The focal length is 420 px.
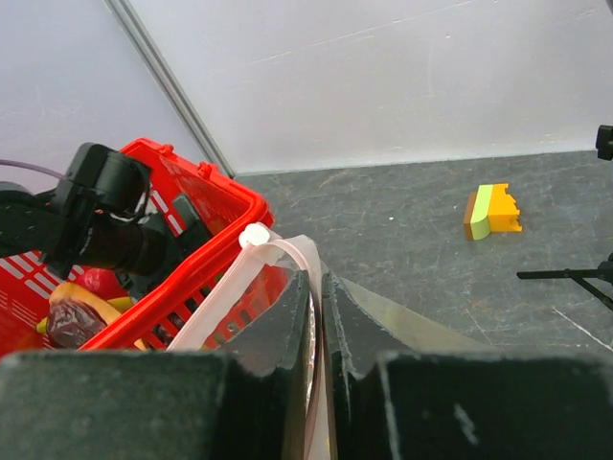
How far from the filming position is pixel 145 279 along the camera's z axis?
1.579 feet

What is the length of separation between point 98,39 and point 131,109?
0.457ft

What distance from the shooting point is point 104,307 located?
22.49 inches

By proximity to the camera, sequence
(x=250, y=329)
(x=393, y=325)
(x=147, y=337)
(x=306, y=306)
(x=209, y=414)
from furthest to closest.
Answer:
(x=393, y=325)
(x=147, y=337)
(x=306, y=306)
(x=250, y=329)
(x=209, y=414)

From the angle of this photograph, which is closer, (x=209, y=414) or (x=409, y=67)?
(x=209, y=414)

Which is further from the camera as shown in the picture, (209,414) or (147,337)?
(147,337)

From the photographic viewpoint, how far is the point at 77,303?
57.7 cm

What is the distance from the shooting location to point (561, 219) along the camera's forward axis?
509mm

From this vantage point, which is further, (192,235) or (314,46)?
(314,46)

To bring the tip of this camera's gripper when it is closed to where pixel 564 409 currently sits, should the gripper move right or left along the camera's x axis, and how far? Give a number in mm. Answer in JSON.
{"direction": "right", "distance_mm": 16}

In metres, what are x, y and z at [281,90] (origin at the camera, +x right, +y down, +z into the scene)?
(-0.049, -0.274, 0.815)

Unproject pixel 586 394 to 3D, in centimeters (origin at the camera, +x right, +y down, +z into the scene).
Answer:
(2.2, 1.3, 3.1)

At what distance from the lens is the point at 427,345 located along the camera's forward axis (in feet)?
1.482

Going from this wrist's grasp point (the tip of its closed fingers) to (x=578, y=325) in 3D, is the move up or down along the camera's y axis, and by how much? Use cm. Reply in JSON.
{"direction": "down", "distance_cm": 7.9}

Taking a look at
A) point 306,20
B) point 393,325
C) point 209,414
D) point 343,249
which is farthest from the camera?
point 306,20

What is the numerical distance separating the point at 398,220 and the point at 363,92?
0.824 ft

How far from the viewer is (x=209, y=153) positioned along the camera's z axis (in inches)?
40.31

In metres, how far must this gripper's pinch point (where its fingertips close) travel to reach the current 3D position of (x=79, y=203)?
0.321

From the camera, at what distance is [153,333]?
323 mm

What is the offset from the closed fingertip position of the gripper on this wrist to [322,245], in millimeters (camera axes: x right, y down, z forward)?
(23, 8, 524)

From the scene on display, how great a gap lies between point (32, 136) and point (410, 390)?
86.7 cm

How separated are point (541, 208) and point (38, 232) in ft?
1.875

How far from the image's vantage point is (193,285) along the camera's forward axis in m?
0.327

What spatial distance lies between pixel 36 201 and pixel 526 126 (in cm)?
65.0

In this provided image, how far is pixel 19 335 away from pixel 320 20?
2.107 feet

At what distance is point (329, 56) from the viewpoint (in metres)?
0.714

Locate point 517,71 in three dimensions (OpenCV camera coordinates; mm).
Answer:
(307, -230, 587)
